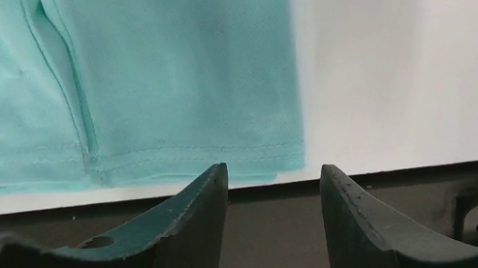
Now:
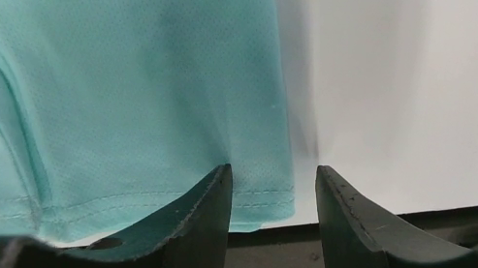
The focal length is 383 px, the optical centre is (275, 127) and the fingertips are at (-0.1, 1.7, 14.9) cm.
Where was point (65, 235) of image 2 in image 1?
[108, 182]
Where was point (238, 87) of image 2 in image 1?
[255, 49]
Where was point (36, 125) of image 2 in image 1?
[88, 84]
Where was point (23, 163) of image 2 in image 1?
[77, 114]
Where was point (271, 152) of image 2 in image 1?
[284, 108]
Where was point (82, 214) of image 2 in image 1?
[123, 163]
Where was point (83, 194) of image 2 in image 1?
[124, 146]
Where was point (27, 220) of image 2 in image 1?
[79, 163]
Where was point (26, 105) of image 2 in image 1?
[80, 66]
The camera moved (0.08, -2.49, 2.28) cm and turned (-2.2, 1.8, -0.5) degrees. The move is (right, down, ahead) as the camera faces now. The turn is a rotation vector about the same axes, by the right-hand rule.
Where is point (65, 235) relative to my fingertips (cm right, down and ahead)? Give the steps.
Match in image 1: (108, 182)
Lens distortion: small
With the camera's turn undone = (108, 182) rotated by (2.2, -1.8, 0.5) degrees = (94, 166)
Disparity in y = 166 - 235 = -69 px
Pixels from centre = 166 - 127 = 39 px
Depth = (focal length × move down - pixels from centre × move ahead) / disparity = (383 × (-2.49) - 39 × 2.28) / (-69) = (-953.67 - 88.92) / (-69) = -1042.59 / (-69) = 15.1 cm
Right of the camera = (x - centre x) × depth / focal length = (65 - 275) × 15.1 / 383 = -8.3 cm
Down from the camera = (y - centre y) × depth / focal length = (235 - 127) × 15.1 / 383 = 4.3 cm
From the fingertips = (right, down, depth) - fingertips = (-8.3, 4.3, 15.1) - (-0.1, 1.7, 14.9) = (-8.2, 2.6, 0.2) cm
Would closing now pinch that exact spot? no
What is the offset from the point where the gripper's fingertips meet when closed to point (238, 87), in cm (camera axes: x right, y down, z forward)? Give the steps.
Match in image 1: (255, 49)
Lens distortion: small
With the camera's turn undone = (255, 49) rotated by (2.2, -1.8, 0.5) degrees = (243, 33)
Disparity in y = 33 - 87 = -54 px
Pixels from centre = 33 - 127 = -94 px
Depth = (focal length × move down - pixels from centre × move ahead) / disparity = (383 × (-2.49) - (-94) × 2.28) / (-54) = (-953.67 - (-214.32)) / (-54) = -739.35 / (-54) = 13.7 cm
Right of the camera = (x - centre x) × depth / focal length = (238 - 275) × 13.7 / 383 = -1.3 cm
Down from the camera = (y - centre y) × depth / focal length = (87 - 127) × 13.7 / 383 = -1.4 cm
From the fingertips = (right, down, depth) - fingertips = (-1.3, -1.4, 13.7) - (-0.1, 1.7, 14.9) = (-1.2, -3.1, -1.2) cm
Would closing now pinch that exact spot? no
